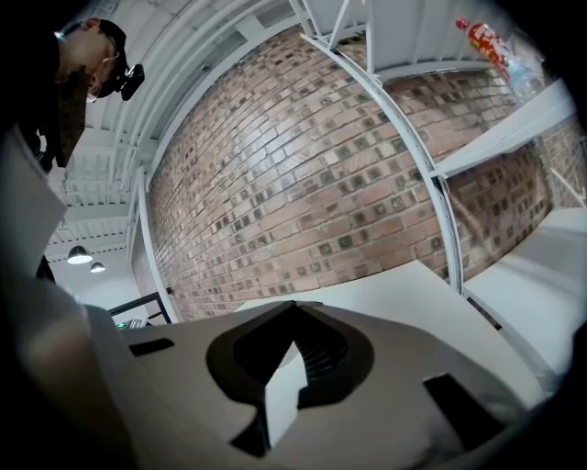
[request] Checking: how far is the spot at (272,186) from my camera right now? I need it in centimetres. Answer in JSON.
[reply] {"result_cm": 57.2}
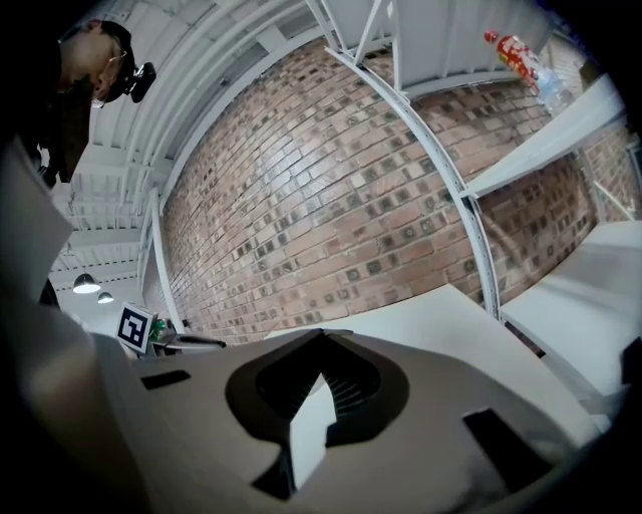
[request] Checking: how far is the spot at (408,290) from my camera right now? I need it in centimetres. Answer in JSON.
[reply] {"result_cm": 47.4}
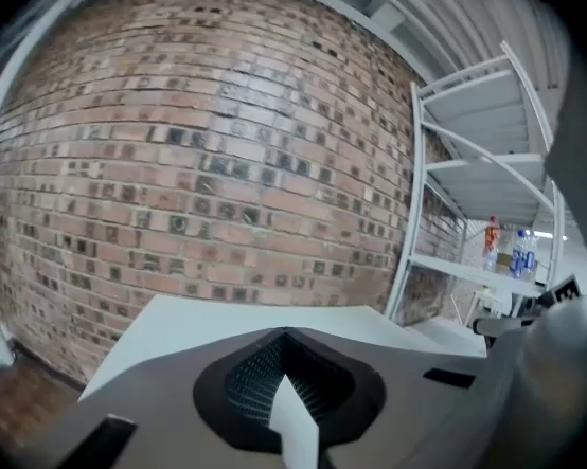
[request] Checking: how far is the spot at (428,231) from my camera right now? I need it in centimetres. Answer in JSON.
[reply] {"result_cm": 78.8}
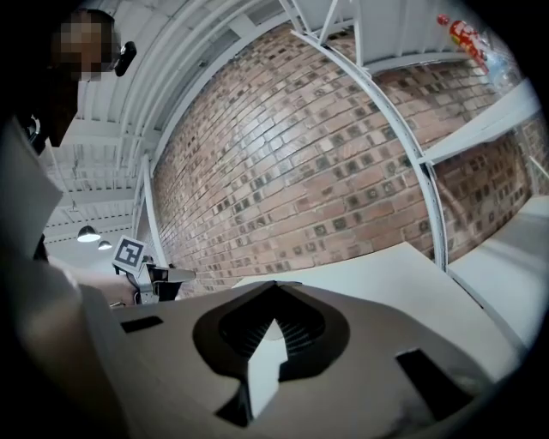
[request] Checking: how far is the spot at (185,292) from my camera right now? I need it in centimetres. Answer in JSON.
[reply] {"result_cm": 137.5}
